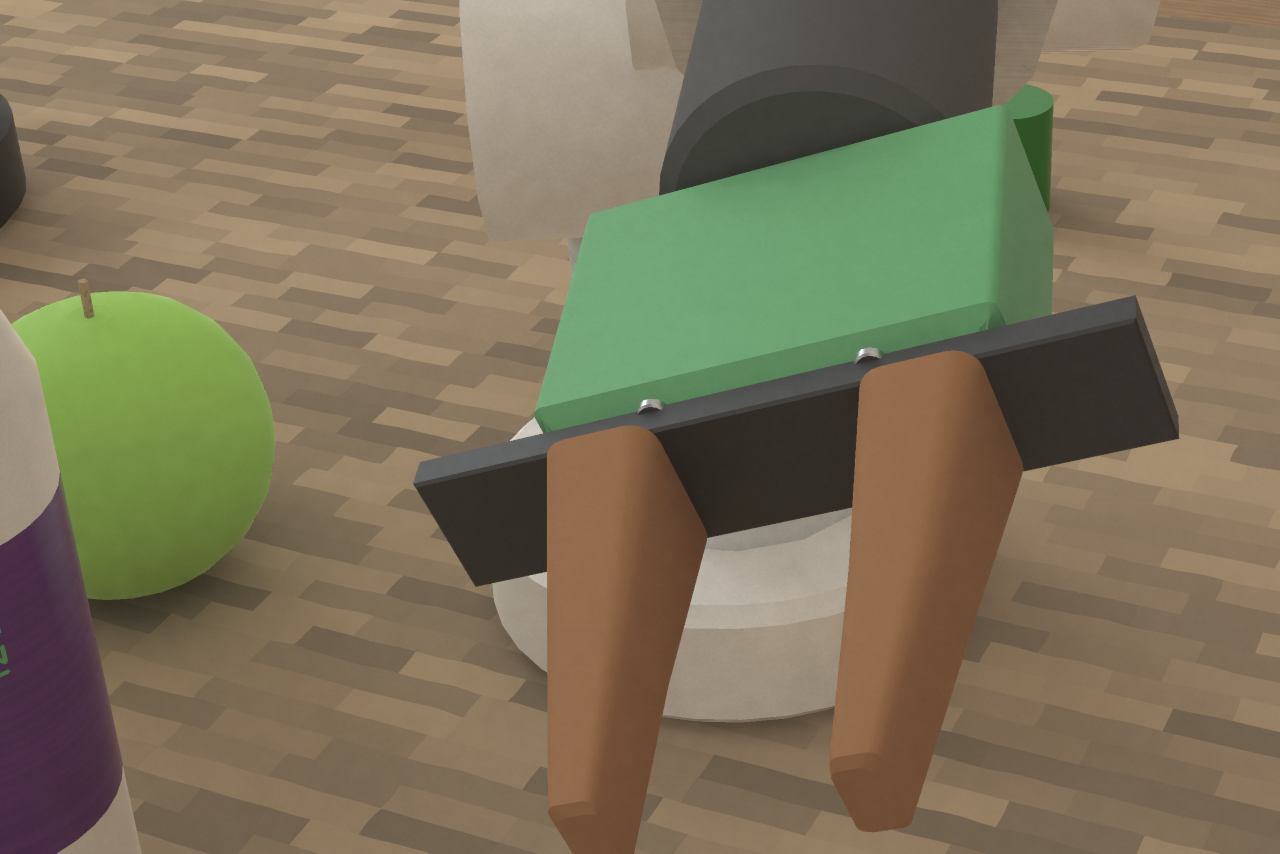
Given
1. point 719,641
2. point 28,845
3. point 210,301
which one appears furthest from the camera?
point 210,301

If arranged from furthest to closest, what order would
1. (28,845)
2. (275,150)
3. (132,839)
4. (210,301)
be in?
(275,150) → (210,301) → (132,839) → (28,845)

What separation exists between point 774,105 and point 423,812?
240 millimetres

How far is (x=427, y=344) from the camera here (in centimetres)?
76.0

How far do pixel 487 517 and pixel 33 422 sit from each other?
0.137m

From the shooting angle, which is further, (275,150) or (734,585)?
(275,150)

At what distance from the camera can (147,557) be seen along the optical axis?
61.5cm

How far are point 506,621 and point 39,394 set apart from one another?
6.97 inches

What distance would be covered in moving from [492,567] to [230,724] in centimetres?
24.4

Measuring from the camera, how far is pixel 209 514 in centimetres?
61.8

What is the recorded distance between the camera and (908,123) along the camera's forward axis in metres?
0.384

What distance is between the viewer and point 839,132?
15.25 inches

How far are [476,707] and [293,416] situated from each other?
0.524ft

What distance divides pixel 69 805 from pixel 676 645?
0.672 feet

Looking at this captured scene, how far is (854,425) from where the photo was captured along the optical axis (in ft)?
1.130

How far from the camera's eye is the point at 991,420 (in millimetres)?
335

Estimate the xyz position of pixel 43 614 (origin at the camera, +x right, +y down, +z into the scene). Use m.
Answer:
(-0.118, 0.037, 0.477)

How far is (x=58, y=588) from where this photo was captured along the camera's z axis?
481 millimetres

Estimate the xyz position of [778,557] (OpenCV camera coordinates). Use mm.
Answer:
(34, 32, 586)

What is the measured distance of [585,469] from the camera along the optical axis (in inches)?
13.70

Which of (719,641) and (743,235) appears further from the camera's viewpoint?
(719,641)

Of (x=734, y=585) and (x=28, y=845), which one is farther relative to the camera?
(x=734, y=585)

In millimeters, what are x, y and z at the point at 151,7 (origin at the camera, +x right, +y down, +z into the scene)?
(-208, -179, 1027)
